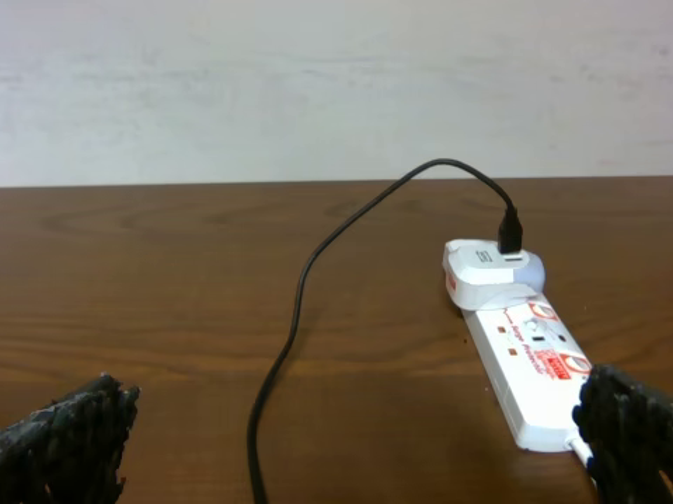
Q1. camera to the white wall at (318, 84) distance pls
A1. Around 55.7 cm.

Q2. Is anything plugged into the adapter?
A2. Yes, a cable

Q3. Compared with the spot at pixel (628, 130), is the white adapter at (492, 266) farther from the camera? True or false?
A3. false

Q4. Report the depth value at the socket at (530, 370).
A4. Approximately 29.1 cm.

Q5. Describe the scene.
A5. A white extension block with red markings lies on a wood-grain surface, with a white adapter plugged into its far end. A dark cable rises from the adapter and arcs down to the bottom of the view. Black gripper fingers show at the lower left and right, and a pale wall is behind.

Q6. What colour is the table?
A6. Brown

